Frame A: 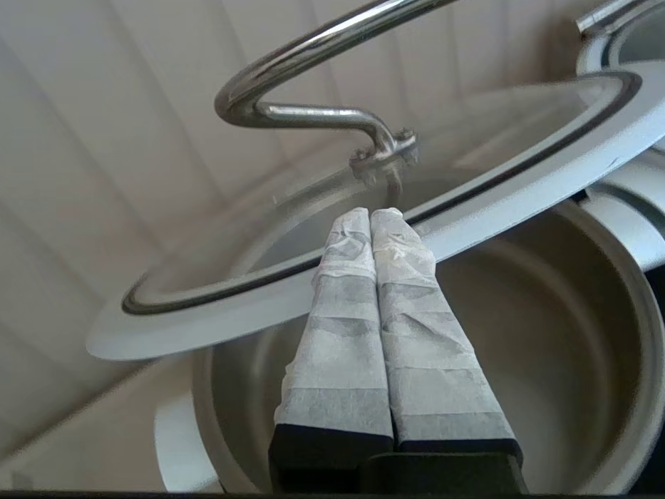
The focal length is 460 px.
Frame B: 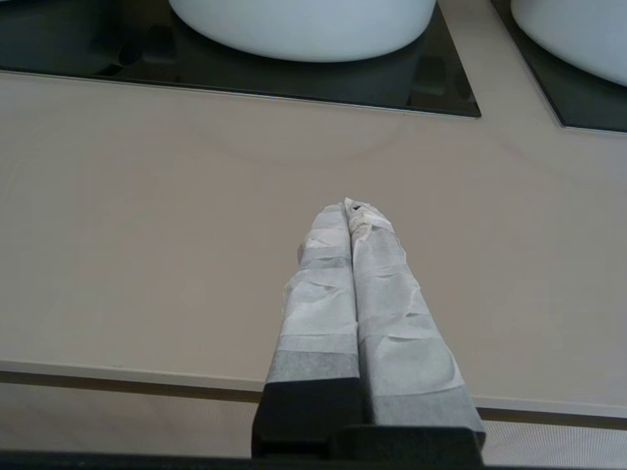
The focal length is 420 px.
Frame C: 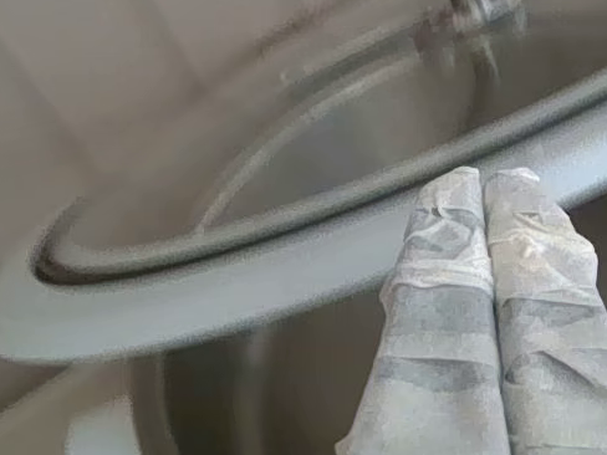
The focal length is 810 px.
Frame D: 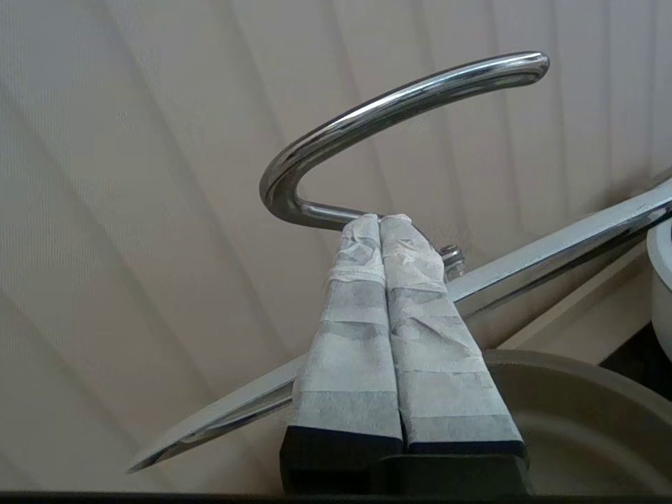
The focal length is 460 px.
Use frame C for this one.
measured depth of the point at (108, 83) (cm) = 45.0
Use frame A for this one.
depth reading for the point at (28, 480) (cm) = 44.7
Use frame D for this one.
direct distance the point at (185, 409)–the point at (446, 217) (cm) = 29.5
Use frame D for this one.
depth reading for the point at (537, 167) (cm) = 46.9
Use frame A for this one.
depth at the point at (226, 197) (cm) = 45.2
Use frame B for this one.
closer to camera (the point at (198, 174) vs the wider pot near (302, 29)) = point at (198, 174)
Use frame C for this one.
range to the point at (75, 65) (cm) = 43.4
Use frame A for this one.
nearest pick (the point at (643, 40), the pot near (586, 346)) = pot near (586, 346)
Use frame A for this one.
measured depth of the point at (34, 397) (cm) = 46.0
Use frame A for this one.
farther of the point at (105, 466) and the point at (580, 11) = point at (580, 11)
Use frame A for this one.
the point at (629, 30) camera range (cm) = 46.2
